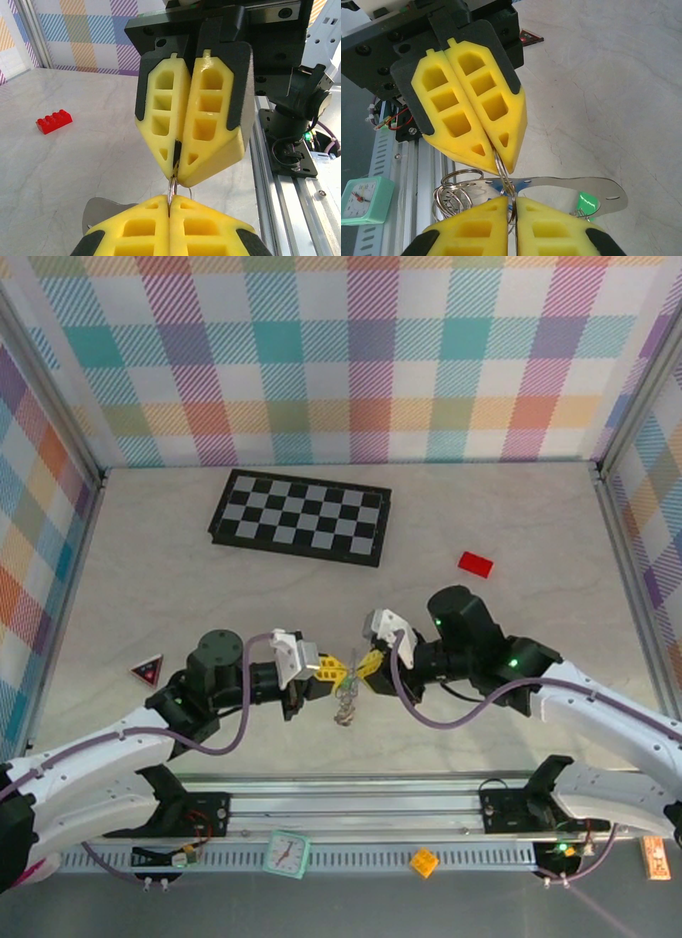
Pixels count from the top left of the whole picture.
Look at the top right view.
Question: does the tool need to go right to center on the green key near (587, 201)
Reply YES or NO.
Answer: YES.

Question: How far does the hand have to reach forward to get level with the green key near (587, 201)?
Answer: 0.12 m.

